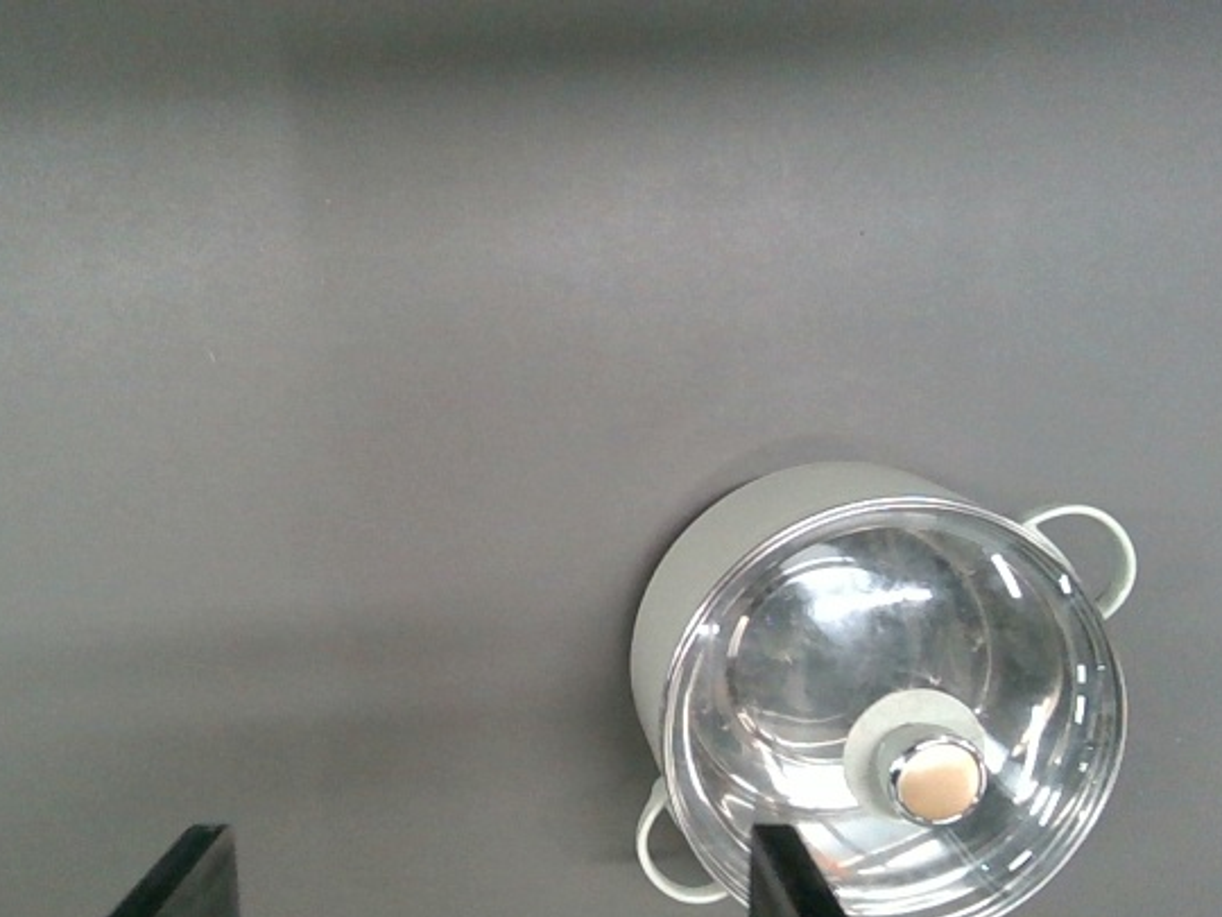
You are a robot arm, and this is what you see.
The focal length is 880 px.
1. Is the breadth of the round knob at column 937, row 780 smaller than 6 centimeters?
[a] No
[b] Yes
b
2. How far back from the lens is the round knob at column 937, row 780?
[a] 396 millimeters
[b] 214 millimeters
a
